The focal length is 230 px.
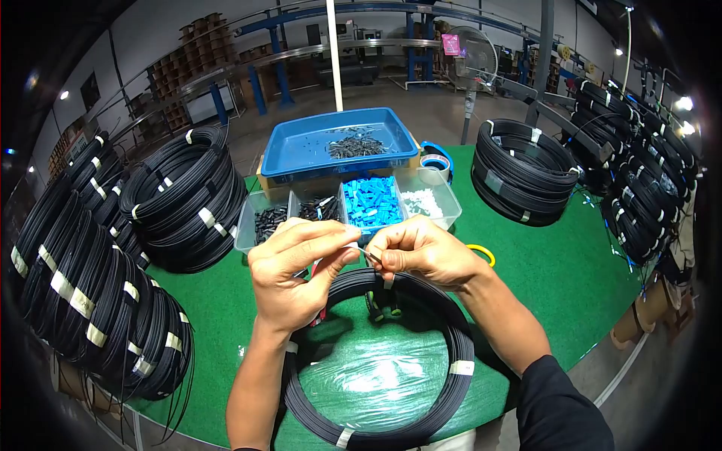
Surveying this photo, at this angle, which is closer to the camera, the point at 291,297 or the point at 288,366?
the point at 291,297

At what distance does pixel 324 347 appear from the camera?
0.35 m

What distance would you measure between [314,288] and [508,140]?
693 millimetres

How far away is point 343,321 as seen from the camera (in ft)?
1.24

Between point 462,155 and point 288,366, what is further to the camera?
point 462,155

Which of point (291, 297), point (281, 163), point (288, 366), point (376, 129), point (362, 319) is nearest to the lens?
point (291, 297)

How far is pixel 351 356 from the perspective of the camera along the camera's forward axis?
0.33 m

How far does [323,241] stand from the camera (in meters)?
0.18

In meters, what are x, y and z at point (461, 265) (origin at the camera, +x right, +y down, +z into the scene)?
(0.101, 0.037, 0.211)

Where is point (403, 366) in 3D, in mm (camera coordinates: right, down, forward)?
(70, 219, 315)

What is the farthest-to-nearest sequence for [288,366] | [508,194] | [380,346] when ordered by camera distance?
[508,194] > [380,346] > [288,366]

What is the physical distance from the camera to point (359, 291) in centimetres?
40.5

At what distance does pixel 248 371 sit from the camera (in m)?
0.20

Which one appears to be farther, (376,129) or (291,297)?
(376,129)

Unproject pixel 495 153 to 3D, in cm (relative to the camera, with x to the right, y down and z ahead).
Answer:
(30.9, -16.7, 43.8)

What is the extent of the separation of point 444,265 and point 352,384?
245mm

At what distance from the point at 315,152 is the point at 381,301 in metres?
0.39

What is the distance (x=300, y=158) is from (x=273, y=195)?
13.9 centimetres

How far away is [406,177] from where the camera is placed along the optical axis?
1.926 feet

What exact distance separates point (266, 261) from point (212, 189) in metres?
0.34

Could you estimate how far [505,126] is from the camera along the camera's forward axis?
0.53 metres

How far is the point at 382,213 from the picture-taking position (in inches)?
18.39

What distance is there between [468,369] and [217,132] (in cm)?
65.8
